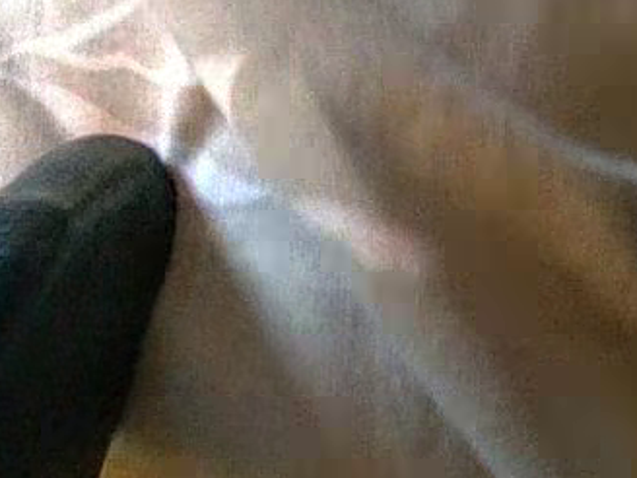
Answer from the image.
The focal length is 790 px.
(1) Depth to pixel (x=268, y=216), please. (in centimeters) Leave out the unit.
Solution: 9.4
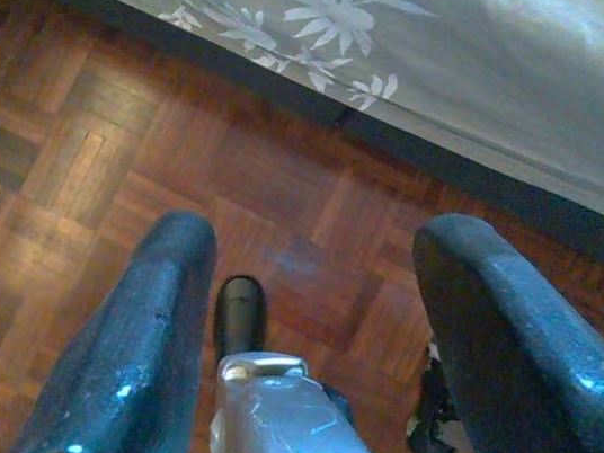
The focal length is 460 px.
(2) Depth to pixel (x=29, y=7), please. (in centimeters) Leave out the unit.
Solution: 62.5
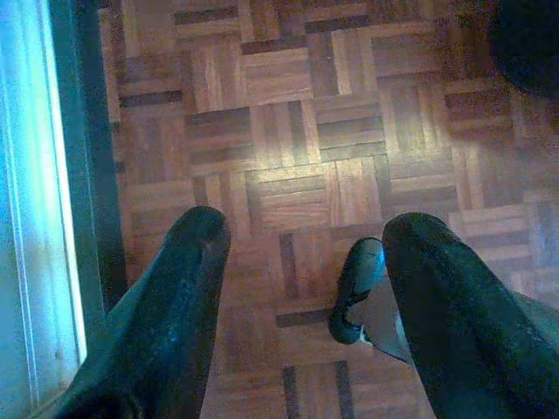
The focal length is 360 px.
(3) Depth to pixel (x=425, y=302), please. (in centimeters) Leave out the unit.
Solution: 7.8
